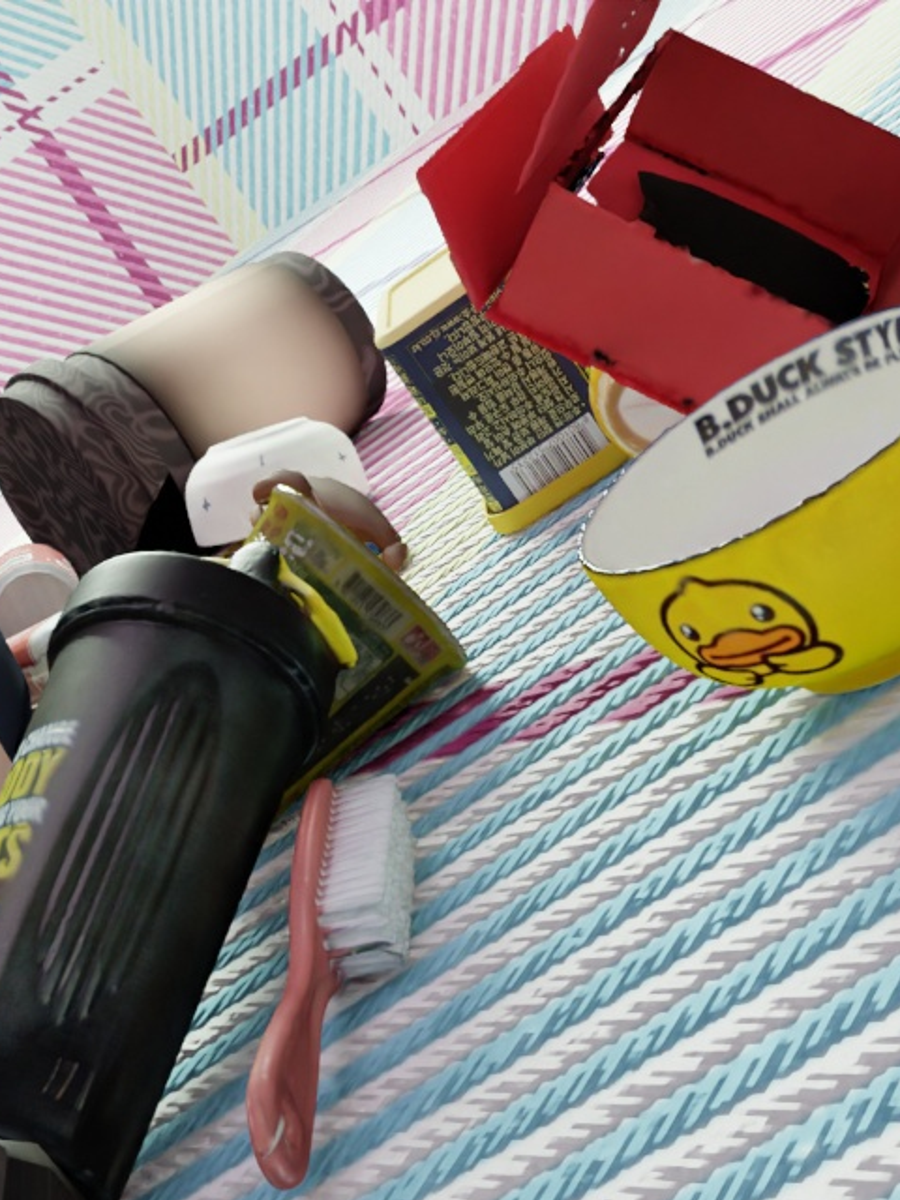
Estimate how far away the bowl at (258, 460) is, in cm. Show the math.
Edge pixels: (186, 512), (356, 448)
True size ~ 10.4 cm
Apparent size = sqrt((356 - 186)**2 + (512 - 448)**2) = 182 px
Focal length ~ 1720 px
Depth = focal length * true size / apparent size = 1720 * 10.4 / 182 = 98.3 cm
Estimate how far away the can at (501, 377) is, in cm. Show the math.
Edge pixels: (418, 266), (569, 499)
True size ~ 12.7 cm
Apparent size = sqrt((569 - 418)**2 + (499 - 266)**2) = 278 px
Depth = focal length * true size / apparent size = 1720 * 12.7 / 278 = 78.6 cm
